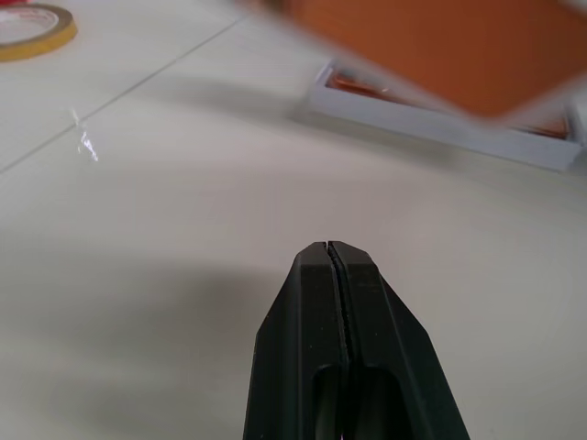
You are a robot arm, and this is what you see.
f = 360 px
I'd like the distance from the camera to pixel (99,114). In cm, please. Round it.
about 25 cm
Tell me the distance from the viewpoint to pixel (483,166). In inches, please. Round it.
about 9 in
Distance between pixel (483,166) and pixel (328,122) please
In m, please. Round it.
about 0.10 m
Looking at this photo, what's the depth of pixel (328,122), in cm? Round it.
about 25 cm
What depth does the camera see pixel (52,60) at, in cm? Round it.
about 31 cm
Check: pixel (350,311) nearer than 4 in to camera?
yep
